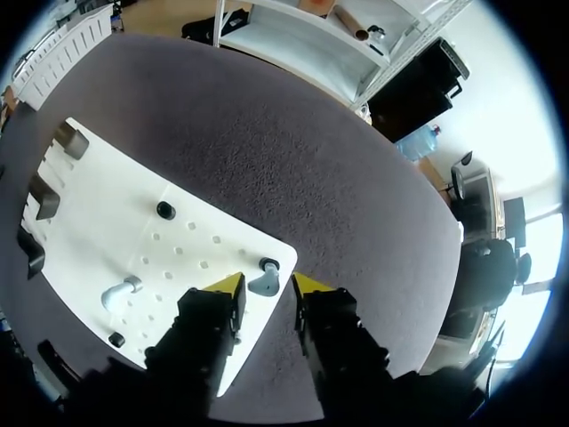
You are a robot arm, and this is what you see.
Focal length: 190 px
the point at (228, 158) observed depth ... 14.6 centimetres
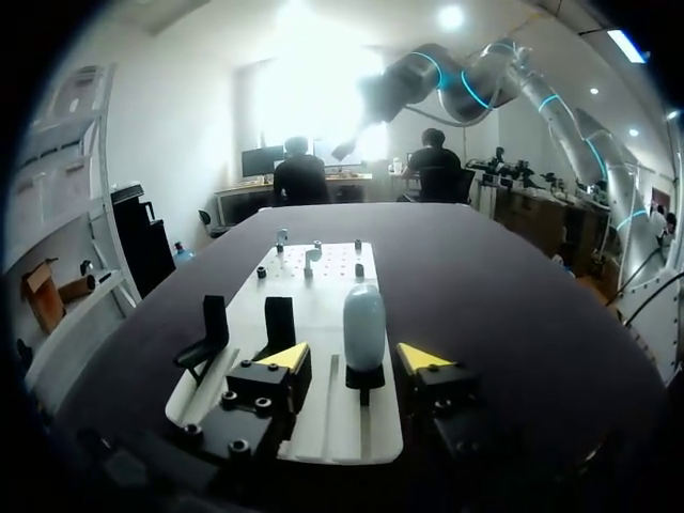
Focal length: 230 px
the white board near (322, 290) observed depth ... 23.4 centimetres
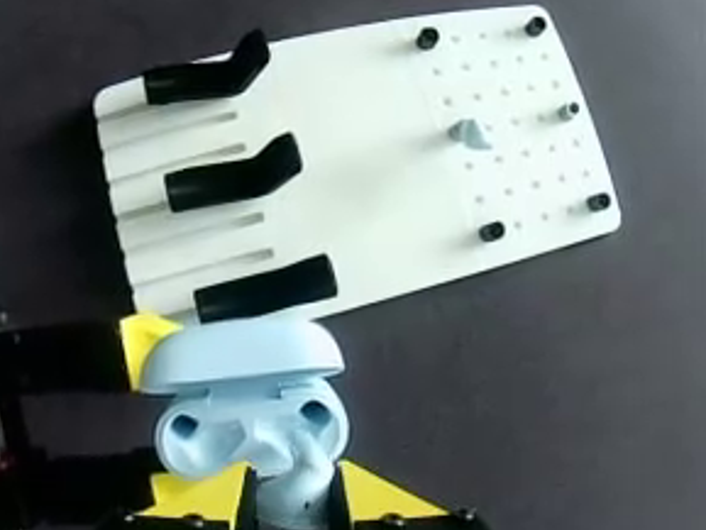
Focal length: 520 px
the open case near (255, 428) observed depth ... 11.1 centimetres
